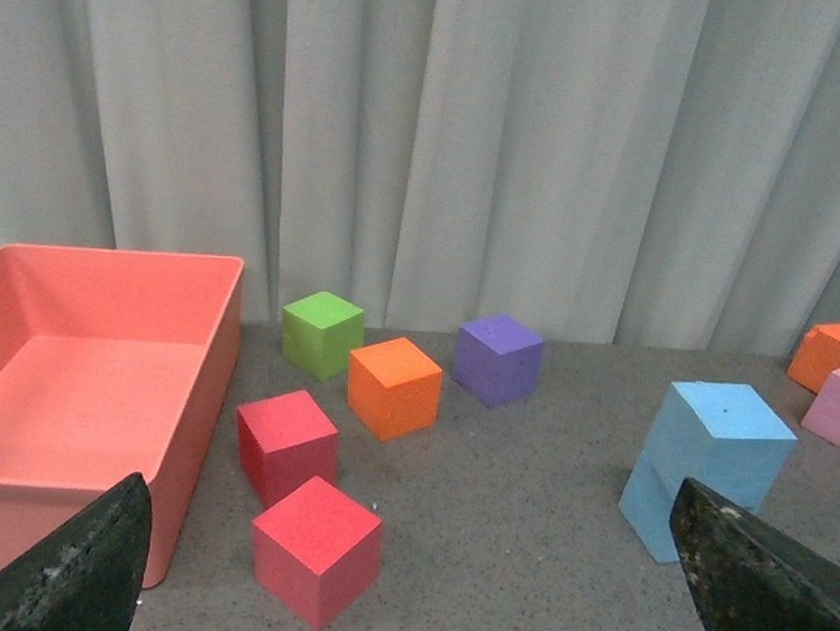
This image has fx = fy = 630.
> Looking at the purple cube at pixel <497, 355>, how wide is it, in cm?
8.3 cm
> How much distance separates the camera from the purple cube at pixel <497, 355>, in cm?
57.4 cm
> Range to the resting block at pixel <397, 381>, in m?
0.526 m
